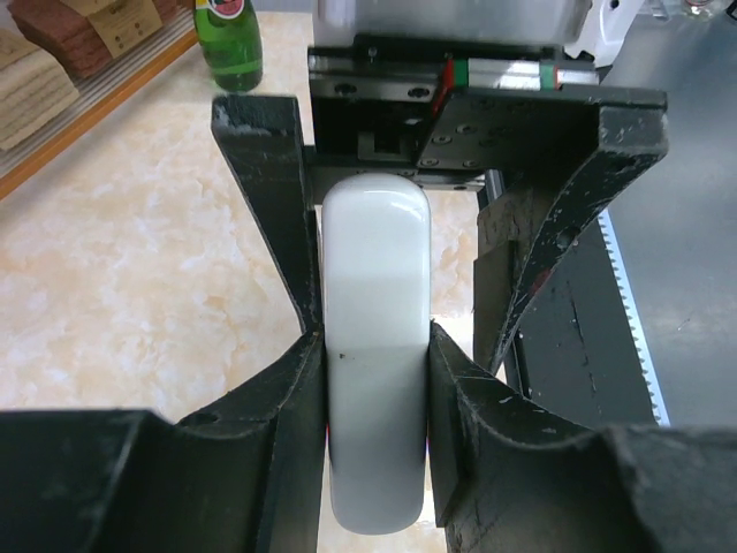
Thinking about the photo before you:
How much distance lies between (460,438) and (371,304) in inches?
1.79

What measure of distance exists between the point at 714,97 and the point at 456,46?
683mm

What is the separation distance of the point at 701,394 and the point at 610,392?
0.303 ft

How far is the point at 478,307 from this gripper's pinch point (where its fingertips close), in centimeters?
6.8

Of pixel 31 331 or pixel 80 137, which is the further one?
pixel 80 137

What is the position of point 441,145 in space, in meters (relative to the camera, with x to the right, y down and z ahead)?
(0.021, -0.041, 0.140)

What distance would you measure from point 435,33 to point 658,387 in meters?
0.442

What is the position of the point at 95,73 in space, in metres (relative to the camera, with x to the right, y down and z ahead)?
(-0.322, -0.235, 0.513)

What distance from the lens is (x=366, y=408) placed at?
0.121m

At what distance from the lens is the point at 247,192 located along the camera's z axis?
129 mm

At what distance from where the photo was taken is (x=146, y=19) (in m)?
0.523

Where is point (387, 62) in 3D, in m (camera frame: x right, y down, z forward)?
(0.003, -0.056, 0.117)

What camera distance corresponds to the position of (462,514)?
75mm

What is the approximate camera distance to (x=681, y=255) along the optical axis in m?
0.491

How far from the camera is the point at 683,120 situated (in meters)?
0.580

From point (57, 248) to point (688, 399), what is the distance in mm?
636

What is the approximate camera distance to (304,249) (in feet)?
0.484

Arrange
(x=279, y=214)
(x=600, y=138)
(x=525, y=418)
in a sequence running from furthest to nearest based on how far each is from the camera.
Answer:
(x=279, y=214)
(x=600, y=138)
(x=525, y=418)

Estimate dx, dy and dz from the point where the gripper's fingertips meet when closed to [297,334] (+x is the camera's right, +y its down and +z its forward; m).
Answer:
(-0.074, 0.036, 0.280)

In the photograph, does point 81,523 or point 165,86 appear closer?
point 81,523

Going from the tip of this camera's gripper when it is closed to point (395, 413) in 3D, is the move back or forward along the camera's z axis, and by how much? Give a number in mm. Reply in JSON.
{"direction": "back", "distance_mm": 28}

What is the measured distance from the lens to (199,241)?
46.2 centimetres

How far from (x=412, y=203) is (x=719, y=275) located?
0.519 m

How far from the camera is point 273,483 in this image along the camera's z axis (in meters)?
0.069

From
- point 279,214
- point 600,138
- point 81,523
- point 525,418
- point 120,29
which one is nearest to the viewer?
point 81,523

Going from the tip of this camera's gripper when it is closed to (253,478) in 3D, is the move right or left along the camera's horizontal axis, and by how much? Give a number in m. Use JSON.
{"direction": "left", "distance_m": 0.017}

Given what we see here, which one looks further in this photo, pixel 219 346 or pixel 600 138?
pixel 219 346
